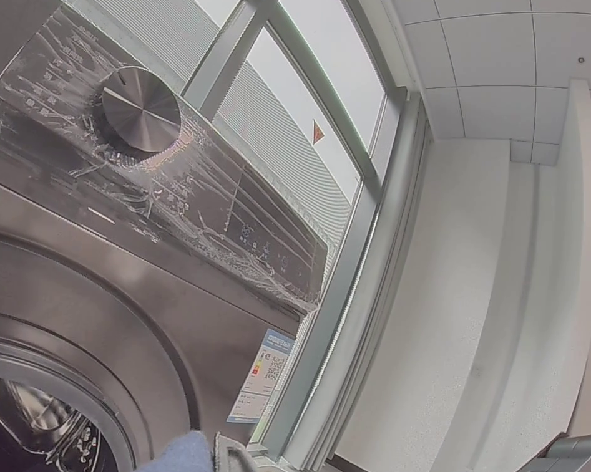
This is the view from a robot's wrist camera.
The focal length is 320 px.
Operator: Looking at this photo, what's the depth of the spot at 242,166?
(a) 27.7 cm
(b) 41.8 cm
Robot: (a)
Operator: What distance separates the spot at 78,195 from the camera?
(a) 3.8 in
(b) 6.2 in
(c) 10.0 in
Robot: (b)
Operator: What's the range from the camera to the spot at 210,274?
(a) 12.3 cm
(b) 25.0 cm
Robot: (b)
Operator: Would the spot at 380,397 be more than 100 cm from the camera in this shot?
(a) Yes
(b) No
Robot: (a)
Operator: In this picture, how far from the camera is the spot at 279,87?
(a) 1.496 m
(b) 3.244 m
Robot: (a)
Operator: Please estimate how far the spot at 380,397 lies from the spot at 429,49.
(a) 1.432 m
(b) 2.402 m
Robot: (b)
